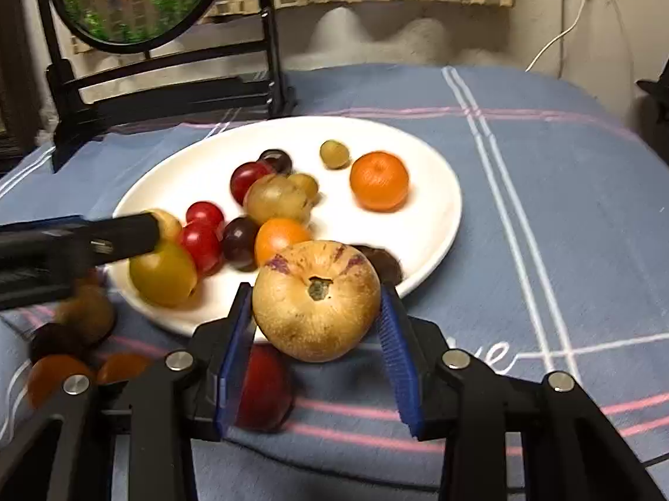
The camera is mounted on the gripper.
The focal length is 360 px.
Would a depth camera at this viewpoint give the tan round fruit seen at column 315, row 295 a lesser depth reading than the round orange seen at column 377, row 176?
yes

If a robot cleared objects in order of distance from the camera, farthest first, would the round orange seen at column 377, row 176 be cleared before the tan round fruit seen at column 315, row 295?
yes

